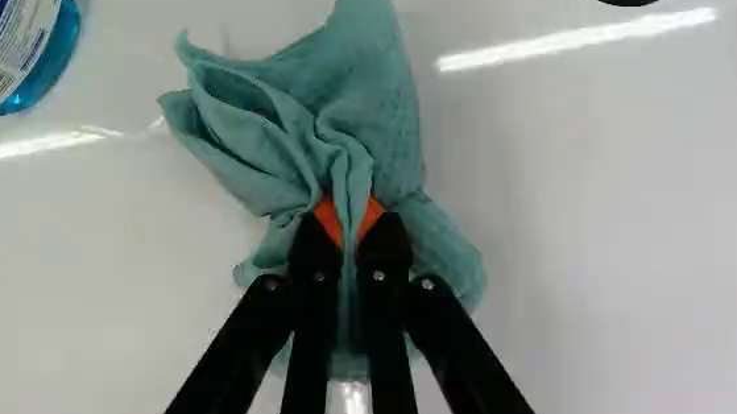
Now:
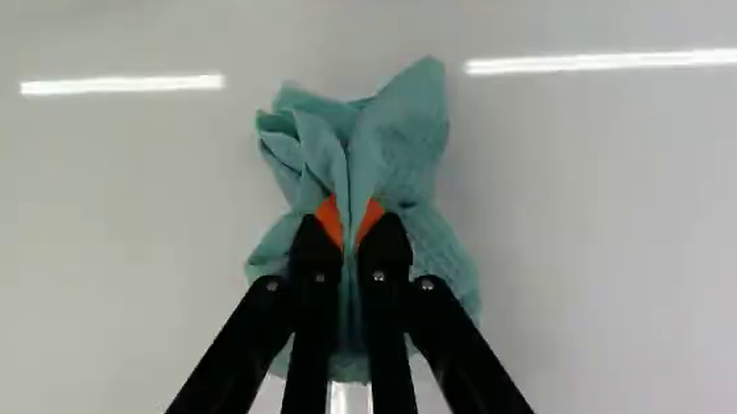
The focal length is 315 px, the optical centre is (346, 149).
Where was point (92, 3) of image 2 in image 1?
out of view
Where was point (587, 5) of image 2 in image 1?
[491, 118]
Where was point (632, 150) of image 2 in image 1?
[573, 323]
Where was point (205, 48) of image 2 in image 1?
[4, 236]
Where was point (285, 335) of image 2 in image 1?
on the gripper
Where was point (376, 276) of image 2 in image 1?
on the gripper
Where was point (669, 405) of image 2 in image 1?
out of view
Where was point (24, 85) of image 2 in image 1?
out of view
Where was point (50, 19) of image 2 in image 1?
out of view
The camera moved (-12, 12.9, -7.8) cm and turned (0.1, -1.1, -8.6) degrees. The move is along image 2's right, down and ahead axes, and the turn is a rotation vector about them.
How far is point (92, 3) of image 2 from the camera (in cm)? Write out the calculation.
Match in image 1: out of view, so can't triangulate
Depth ~ 32.9 cm
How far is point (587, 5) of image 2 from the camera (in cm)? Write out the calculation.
Match in image 1: (491, 118)
Lens distortion: small
With the camera's turn undone = (491, 118) rotated by (-0.1, 1.1, 8.6) degrees = (501, 141)
Shift in y = 141 - 5 = 136 px
Pixels from centre = 141 - 149 = -8 px
Depth = (focal length * move down - pixels from centre * move ahead) / shift = (315 * 12.9 - (-8) * (-7.8)) / 136 = (4063.5 - 62.4) / 136 = 4001.1 / 136 = 29.4 cm
